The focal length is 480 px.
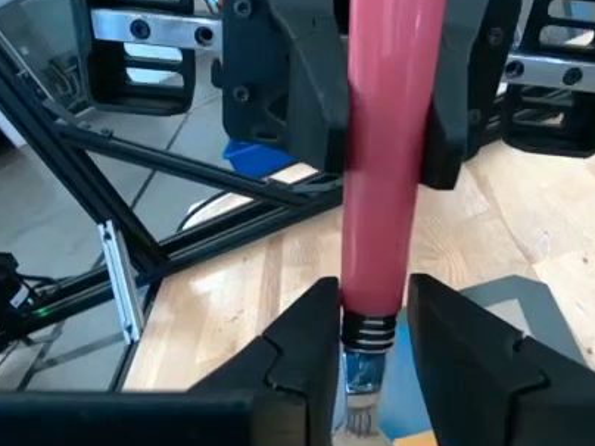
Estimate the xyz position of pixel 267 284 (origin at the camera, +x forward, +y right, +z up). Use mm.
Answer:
(538, -33, -69)

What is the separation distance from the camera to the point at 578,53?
0.149 meters

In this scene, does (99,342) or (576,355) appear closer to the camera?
(576,355)

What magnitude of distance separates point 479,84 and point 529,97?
0.039 metres

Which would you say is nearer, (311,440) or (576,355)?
(311,440)

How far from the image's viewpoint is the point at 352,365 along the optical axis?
0.344 feet

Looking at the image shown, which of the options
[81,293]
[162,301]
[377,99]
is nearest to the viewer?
[377,99]

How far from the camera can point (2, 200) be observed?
4518mm

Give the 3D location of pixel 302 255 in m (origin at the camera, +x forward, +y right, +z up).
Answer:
(0.550, 0.007, -0.037)

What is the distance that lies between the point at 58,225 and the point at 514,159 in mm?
3441

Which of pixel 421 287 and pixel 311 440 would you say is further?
pixel 421 287

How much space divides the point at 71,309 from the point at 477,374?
2.420 ft

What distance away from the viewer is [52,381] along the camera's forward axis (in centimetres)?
230.8

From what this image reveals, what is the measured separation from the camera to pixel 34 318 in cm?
72.0

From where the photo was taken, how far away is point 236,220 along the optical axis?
2.159 feet

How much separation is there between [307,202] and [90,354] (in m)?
2.117

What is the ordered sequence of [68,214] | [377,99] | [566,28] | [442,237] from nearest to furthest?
[377,99] < [566,28] < [442,237] < [68,214]

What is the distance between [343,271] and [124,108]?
106 millimetres

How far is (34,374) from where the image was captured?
8.059ft

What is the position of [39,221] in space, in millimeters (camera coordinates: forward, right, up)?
(3675, -1930, 13)

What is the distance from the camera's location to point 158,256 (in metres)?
0.652

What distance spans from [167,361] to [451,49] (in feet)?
1.570

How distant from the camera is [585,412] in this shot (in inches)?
1.72
